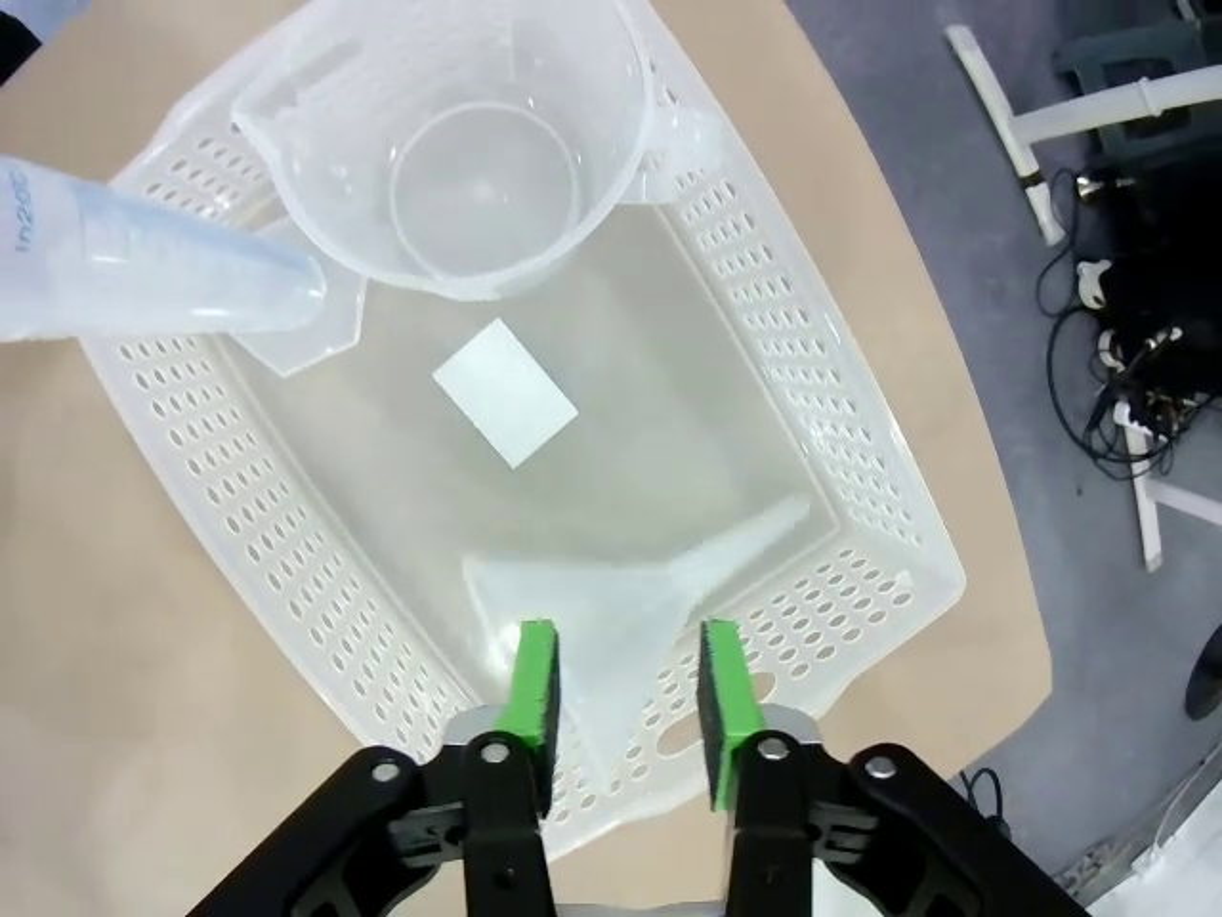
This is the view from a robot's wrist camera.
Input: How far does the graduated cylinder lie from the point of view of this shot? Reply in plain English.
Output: Depth: 11.2 cm.
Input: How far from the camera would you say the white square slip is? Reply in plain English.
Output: That's 27.2 cm.
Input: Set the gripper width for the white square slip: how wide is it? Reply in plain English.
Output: Just about 3.4 cm.
